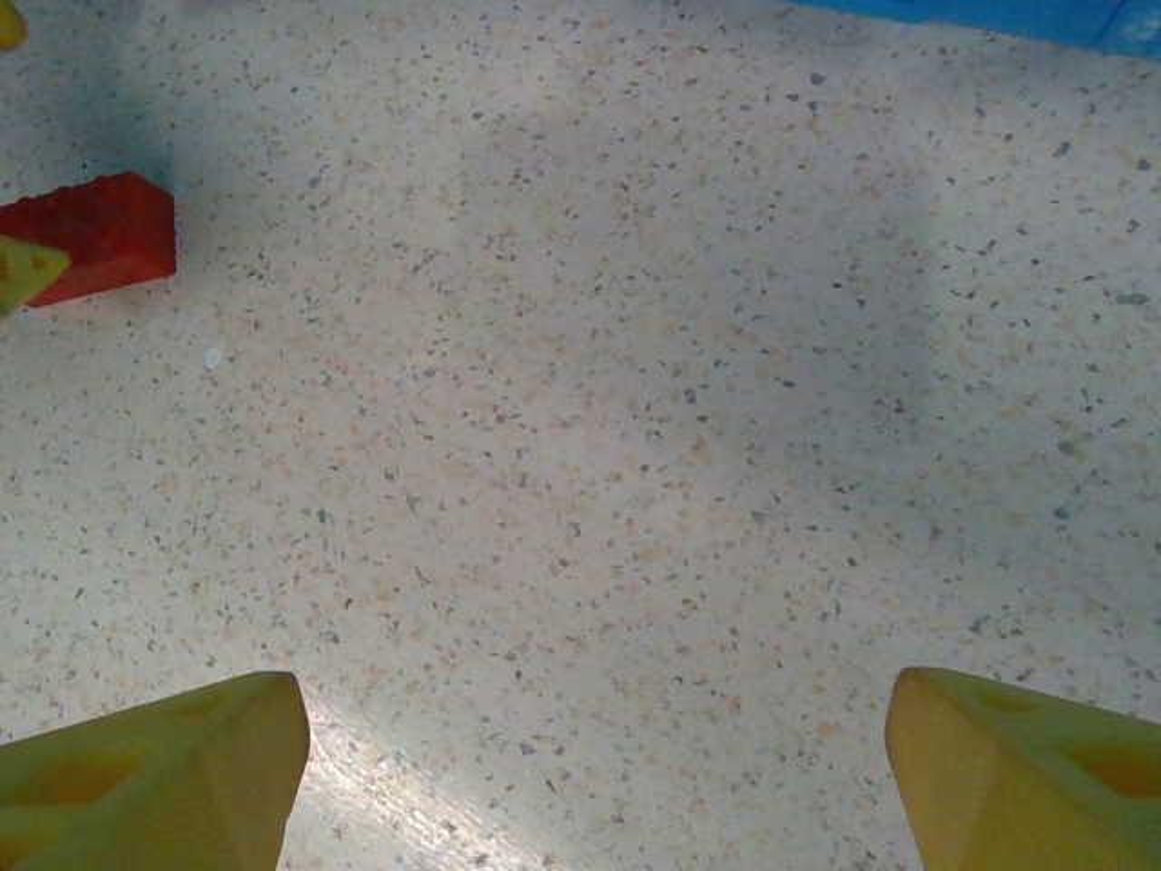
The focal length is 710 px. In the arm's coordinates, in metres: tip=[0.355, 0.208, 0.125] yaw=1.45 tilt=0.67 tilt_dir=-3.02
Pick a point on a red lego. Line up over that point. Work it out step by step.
Red lego: at (111, 222)
Spot straight below the gripper: (668, 637)
Error right in the image ≈ -0.182 m
Error up in the image ≈ 0.137 m
Image right, in the arm's axes = (cos(yaw), sin(yaw)) = (cos(1.45), sin(1.45)) = (0.121, 0.993)
Image up, in the arm's axes = (-sin(yaw), cos(yaw)) = (-0.993, 0.121)
Move = error right · image right + error up · image up = -0.182 · (0.121, 0.993) + 0.137 · (-0.993, 0.121) = (-0.158, -0.164) m
Target = tip + move = (0.355, 0.208) + (-0.158, -0.164) = (0.197, 0.044) m
Distance to move = √((-0.158)² + (-0.164)²) = 0.228 m
Lined up to begin with (within 0.02 m)? 0.228 ≥ 0.02, so no
